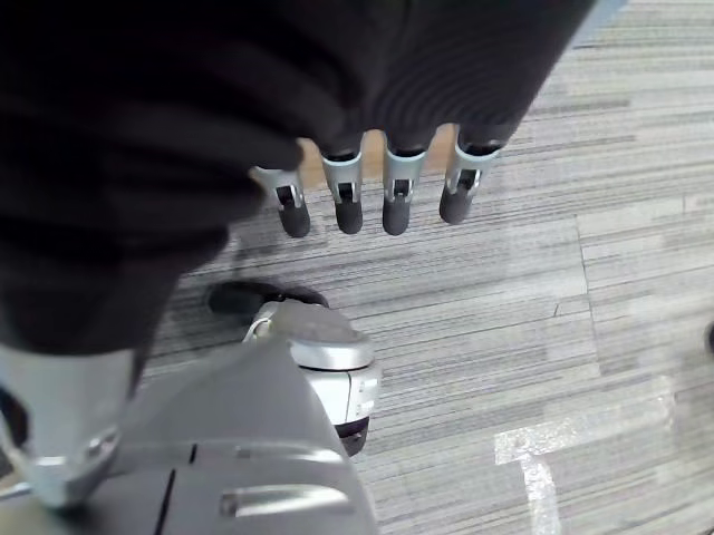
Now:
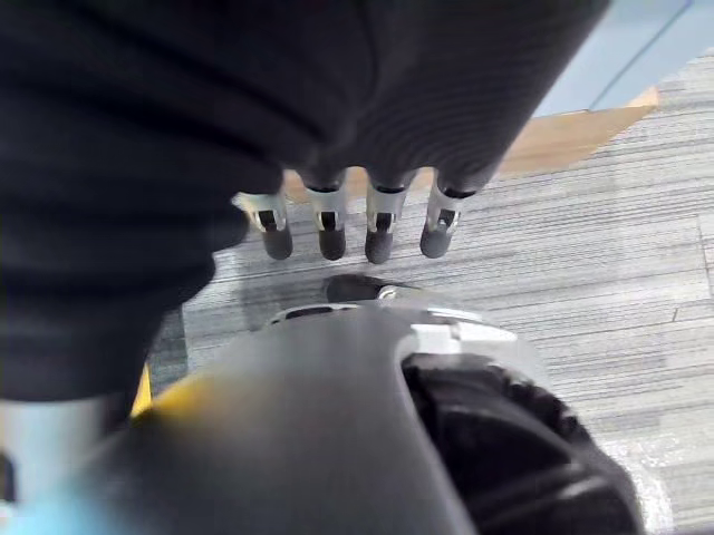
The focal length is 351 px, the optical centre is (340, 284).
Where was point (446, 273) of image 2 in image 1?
[345, 276]
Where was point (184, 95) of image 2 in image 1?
on the gripper
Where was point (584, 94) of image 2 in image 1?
hidden
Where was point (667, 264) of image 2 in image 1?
[549, 263]
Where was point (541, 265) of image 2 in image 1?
[436, 266]
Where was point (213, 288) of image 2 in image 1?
hidden
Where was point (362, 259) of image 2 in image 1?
[251, 263]
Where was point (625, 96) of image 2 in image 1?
hidden
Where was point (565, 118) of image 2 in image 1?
hidden
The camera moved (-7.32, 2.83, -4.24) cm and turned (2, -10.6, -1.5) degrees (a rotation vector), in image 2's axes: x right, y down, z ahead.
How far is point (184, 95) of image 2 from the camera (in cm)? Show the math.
Match in image 1: it moves with the camera, so can't triangulate
Estimated depth ≈ 5.4 cm
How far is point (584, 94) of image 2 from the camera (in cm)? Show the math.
Match in image 1: hidden, so can't triangulate
Estimated depth ≈ 34.3 cm
